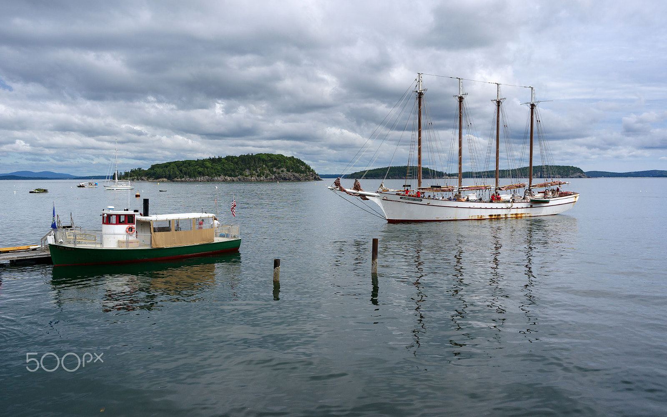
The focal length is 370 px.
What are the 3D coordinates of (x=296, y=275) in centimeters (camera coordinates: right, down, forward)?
(-297, 533, 2988)

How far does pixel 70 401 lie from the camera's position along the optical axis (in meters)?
12.9

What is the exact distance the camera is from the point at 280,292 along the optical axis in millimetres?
25141

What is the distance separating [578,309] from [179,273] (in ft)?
93.4

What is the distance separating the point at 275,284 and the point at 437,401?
15.4 m

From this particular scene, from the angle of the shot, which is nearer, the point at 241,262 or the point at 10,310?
the point at 10,310

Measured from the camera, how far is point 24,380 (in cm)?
1416

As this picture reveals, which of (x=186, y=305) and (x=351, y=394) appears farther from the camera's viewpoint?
(x=186, y=305)

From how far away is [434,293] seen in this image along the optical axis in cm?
2483

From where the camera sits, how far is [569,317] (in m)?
20.8

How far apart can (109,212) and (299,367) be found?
27.5m

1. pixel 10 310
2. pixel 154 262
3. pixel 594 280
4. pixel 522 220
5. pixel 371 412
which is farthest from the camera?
pixel 522 220

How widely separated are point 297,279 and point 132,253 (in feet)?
51.5

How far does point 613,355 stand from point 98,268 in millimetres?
35811

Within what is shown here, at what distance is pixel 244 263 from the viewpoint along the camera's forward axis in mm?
34812

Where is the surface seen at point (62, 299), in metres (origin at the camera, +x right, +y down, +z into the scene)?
(-17.19, 5.76, 23.80)

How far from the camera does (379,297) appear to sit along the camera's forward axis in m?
24.1

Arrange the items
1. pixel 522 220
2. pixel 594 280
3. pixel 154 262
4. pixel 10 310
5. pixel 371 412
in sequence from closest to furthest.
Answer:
pixel 371 412 < pixel 10 310 < pixel 594 280 < pixel 154 262 < pixel 522 220

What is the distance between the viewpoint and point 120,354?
16.1 m

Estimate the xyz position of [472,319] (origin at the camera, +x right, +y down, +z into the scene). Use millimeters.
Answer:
(7495, 5971, 20141)

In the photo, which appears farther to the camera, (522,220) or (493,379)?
(522,220)

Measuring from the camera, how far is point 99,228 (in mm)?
56156

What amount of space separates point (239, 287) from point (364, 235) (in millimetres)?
28146
